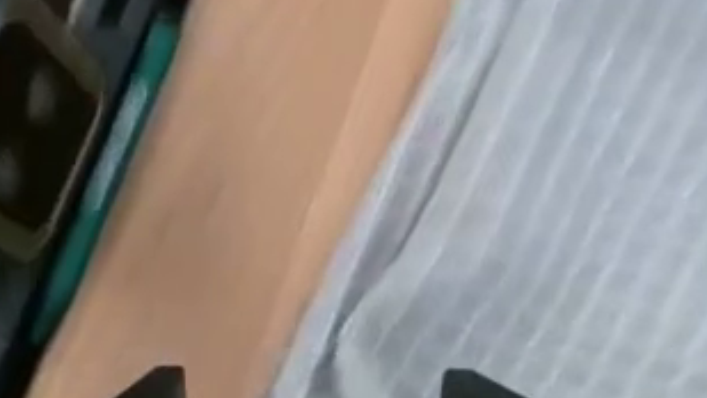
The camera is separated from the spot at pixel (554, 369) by 0.16 m.
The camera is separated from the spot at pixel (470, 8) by 0.19 m.
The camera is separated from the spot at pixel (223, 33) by 0.20 m.
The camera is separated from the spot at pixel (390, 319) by 0.17 m.
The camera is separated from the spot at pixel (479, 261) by 0.17 m.
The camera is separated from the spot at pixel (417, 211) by 0.18 m.
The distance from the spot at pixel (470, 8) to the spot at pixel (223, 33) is 0.06 m.
